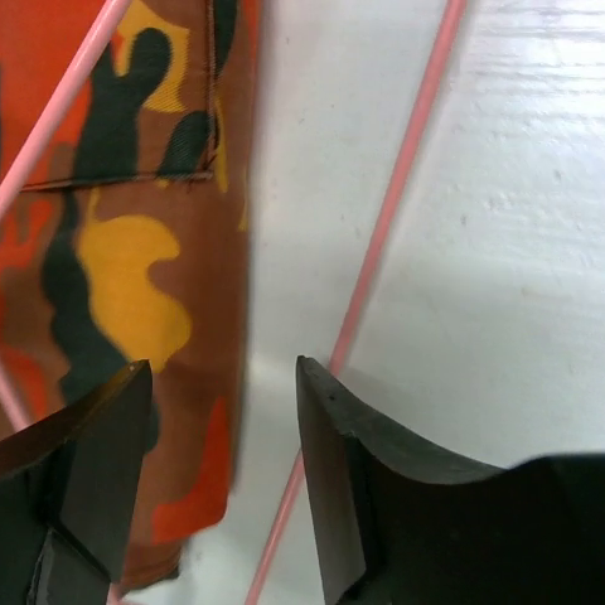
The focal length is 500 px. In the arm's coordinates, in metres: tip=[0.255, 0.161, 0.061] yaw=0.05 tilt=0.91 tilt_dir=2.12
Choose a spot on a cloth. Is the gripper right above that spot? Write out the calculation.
Cloth: pixel (114, 265)
Where the gripper would land: (276, 350)
Offset right in the image ≈ -0.032 m
Offset up in the image ≈ 0.032 m
Image right, in the arm's axes = (cos(yaw), sin(yaw)) = (cos(0.05), sin(0.05)) = (0.999, 0.050)
Image up, in the arm's axes = (-sin(yaw), cos(yaw)) = (-0.050, 0.999)
Move = offset right × image right + offset up × image up = -0.032 × (0.999, 0.050) + 0.032 × (-0.050, 0.999) = (-0.034, 0.030) m
New position = tip + move = (0.255, 0.161) + (-0.034, 0.030) = (0.221, 0.191) m
Length of the move = √((-0.034)² + 0.030²) = 0.045 m
Lined up (within 0.02 m)? 0.045 ≥ 0.02, so no
